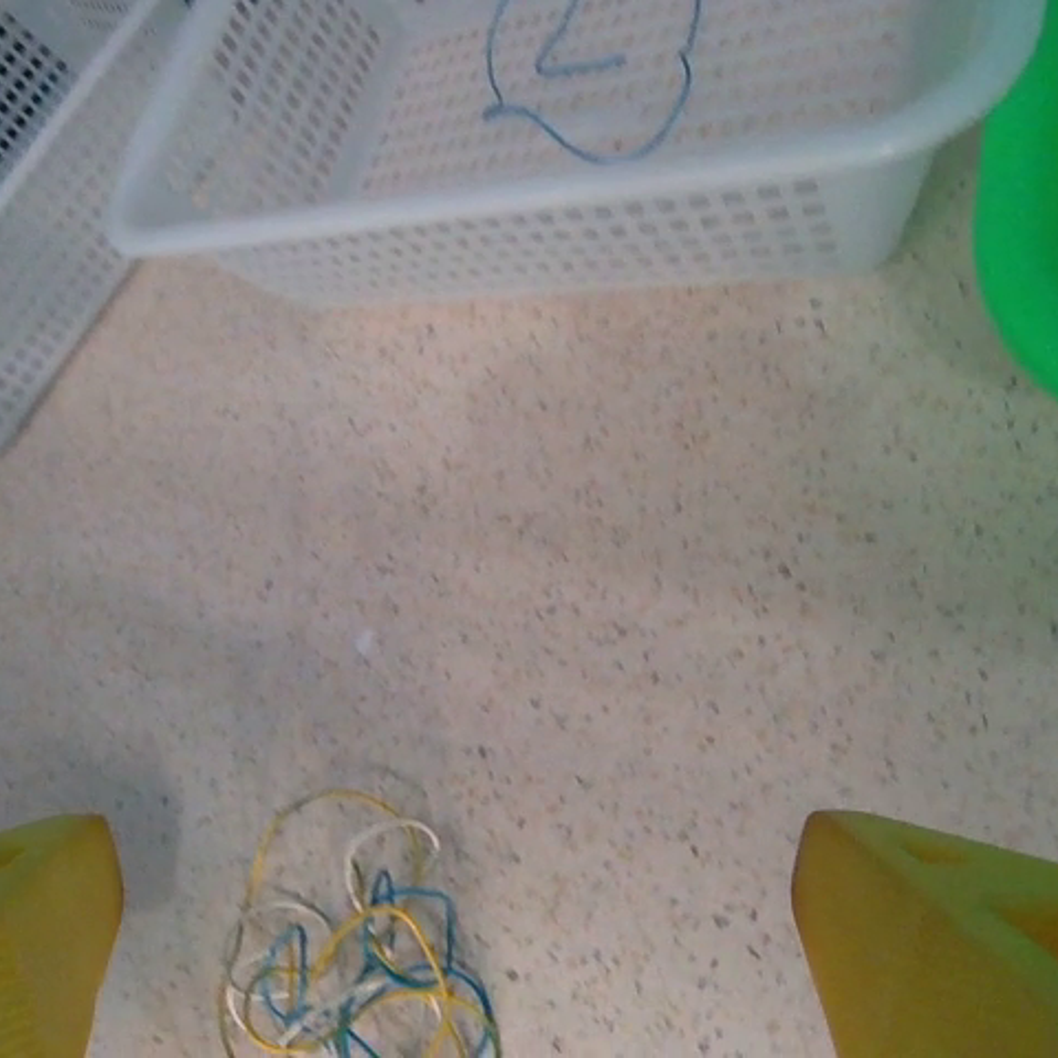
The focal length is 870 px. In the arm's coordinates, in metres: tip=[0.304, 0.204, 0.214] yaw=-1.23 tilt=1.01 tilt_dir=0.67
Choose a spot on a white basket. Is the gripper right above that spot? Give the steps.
White basket: pixel (318, 148)
Where the gripper would land: (767, 928)
Offset right in the picture ~ -0.155 m
Offset up in the picture ~ 0.376 m
Picture right, in the arm's axes = (cos(yaw), sin(yaw)) = (cos(-1.23), sin(-1.23)) = (0.334, -0.942)
Picture up, in the arm's axes = (-sin(yaw), cos(yaw)) = (0.942, 0.334)
Move = offset right * picture right + offset up * picture up = -0.155 * (0.334, -0.942) + 0.376 * (0.942, 0.334) = (0.302, 0.272) m
Target = tip + move = (0.304, 0.204) + (0.302, 0.272) = (0.606, 0.476) m
Distance to move = sqrt(0.302**2 + 0.272**2) = 0.406 m
Lined up (within 0.02 m)? 0.406 >= 0.02, so no
